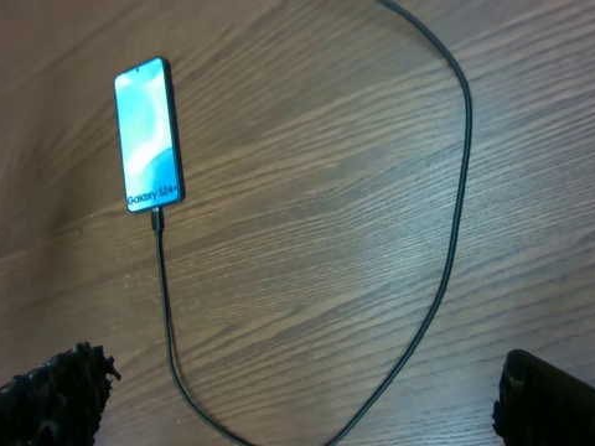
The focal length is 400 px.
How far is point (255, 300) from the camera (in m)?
0.379
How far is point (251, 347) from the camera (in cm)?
38.0
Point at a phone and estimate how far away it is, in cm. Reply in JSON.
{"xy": [144, 86], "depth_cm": 43.3}
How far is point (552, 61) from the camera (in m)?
0.289
